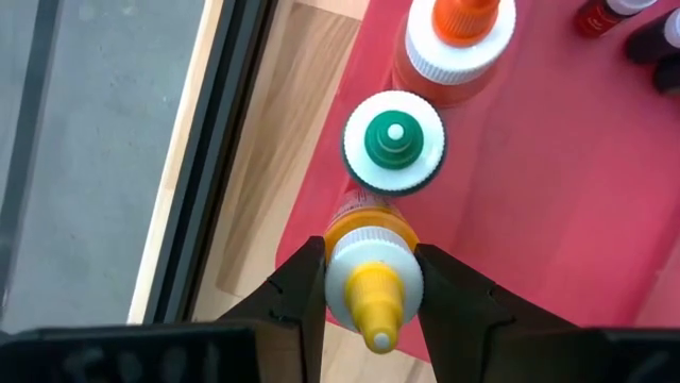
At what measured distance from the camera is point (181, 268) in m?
0.194

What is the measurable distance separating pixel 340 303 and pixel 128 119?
1.284 metres

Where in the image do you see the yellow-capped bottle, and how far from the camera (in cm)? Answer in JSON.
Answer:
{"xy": [371, 286], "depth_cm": 8.2}

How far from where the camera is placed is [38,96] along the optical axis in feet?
3.834

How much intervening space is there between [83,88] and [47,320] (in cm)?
84.2

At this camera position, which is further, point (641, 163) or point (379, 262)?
point (641, 163)

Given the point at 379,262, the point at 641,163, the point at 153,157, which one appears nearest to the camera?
the point at 379,262

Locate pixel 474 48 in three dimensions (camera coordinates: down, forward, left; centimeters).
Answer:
(-3.7, 8.7, -3.3)

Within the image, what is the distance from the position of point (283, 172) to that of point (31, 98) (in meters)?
1.461

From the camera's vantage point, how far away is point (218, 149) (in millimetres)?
184

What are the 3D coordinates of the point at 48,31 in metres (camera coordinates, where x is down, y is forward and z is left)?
(-0.546, 1.140, 0.986)

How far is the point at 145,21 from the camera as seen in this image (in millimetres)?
1087

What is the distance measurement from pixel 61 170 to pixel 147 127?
0.370 metres

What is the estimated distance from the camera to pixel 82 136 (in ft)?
3.794

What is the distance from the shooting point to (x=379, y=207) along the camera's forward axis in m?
0.117

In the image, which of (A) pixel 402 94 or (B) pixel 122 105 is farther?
(B) pixel 122 105

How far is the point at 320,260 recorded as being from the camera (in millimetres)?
88

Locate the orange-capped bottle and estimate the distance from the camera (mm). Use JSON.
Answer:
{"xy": [455, 43], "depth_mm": 85}

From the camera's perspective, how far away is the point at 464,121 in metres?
0.182
